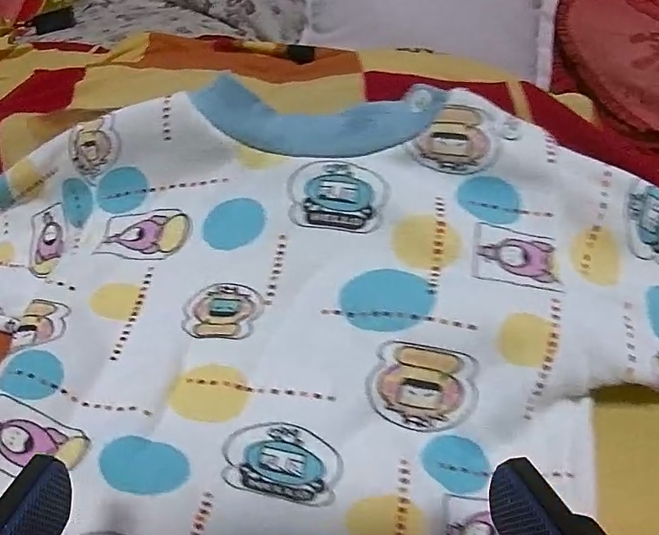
Input: Give the pixel coordinates of the small shirt.
Output: (290, 323)
Input: What's the length of the vector from the point at (507, 7) to the point at (626, 302)? Report lengths in centimeters. Tell me briefly.
Output: Looks like 59.3 centimeters.
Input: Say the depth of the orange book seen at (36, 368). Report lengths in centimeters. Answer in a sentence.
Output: This photo doesn't show any orange book.
Input: Which is the far one, the point at (371, 464) or the point at (180, 303)? Tell me briefly.
Output: Farther: the point at (180, 303)
